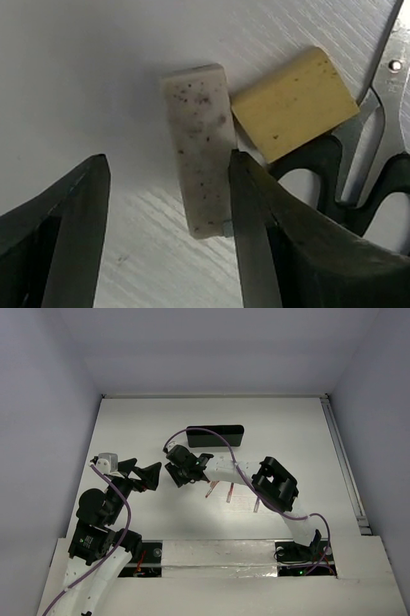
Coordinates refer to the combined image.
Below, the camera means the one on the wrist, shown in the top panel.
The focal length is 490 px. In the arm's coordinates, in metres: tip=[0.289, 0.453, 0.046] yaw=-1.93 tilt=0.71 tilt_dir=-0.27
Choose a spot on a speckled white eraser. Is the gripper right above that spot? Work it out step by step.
Speckled white eraser: pixel (200, 149)
Where the gripper would land: (170, 158)
Offset right in the picture ≈ 0.010 m
Offset up in the picture ≈ 0.003 m
Picture right, in the arm's axes = (cos(yaw), sin(yaw)) = (cos(-1.93), sin(-1.93)) = (-0.352, -0.936)
Picture up, in the arm's axes = (-sin(yaw), cos(yaw)) = (0.936, -0.352)
Move = offset right × picture right + offset up × picture up = 0.010 × (-0.352, -0.936) + 0.003 × (0.936, -0.352) = (-0.001, -0.010) m
Goal = tip + move = (0.289, 0.453) + (-0.001, -0.010) = (0.288, 0.443) m
Distance to move = √((-0.001)² + (-0.010)²) = 0.010 m
Lined up (within 0.02 m)? 0.010 < 0.02, so yes
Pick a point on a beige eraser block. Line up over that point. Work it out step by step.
Beige eraser block: pixel (293, 102)
Where the gripper would land: (170, 158)
Offset right in the picture ≈ 0.037 m
Offset up in the picture ≈ 0.018 m
Picture right, in the arm's axes = (cos(yaw), sin(yaw)) = (cos(-1.93), sin(-1.93)) = (-0.352, -0.936)
Picture up, in the arm's axes = (-sin(yaw), cos(yaw)) = (0.936, -0.352)
Move = offset right × picture right + offset up × picture up = 0.037 × (-0.352, -0.936) + 0.018 × (0.936, -0.352) = (0.004, -0.041) m
Goal = tip + move = (0.289, 0.453) + (0.004, -0.041) = (0.293, 0.412) m
Distance to move = √(0.004² + (-0.041)²) = 0.041 m
Already lined up (within 0.02 m)? 0.041 ≥ 0.02, so no
